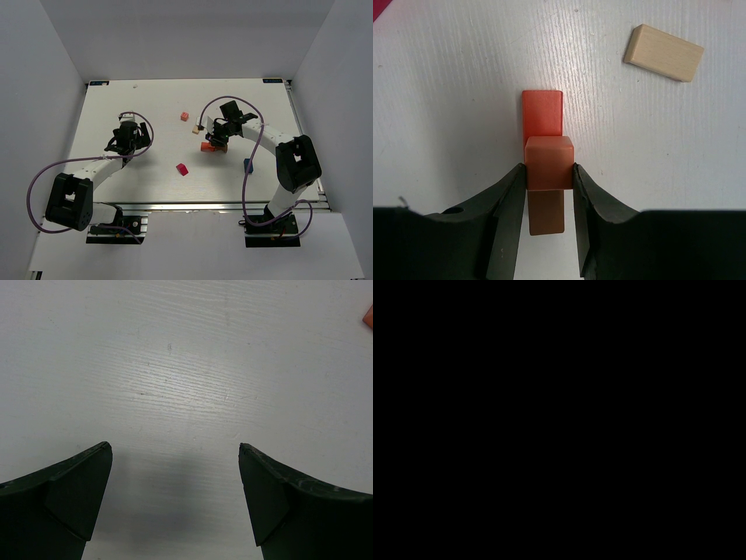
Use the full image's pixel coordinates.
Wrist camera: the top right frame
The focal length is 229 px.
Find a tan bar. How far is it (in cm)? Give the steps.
Position in the image: (663, 52)
Opposite edges: (629, 41), (697, 65)
Size in the image = sqrt((697 - 629)^2 + (65 - 41)^2) = 72 px
True size ≈ 6.2 cm
Depth = focal length * true size / size in the image = 229 * 6.2 / 72 = 19.7 cm
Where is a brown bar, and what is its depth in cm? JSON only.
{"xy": [547, 213], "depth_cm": 18.9}
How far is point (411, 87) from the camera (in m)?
0.180
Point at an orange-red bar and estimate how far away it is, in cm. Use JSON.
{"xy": [542, 114], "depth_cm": 16.9}
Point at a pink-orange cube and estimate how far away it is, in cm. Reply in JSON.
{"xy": [549, 162], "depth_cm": 14.3}
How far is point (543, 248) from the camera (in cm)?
23.1
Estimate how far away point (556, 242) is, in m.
0.232
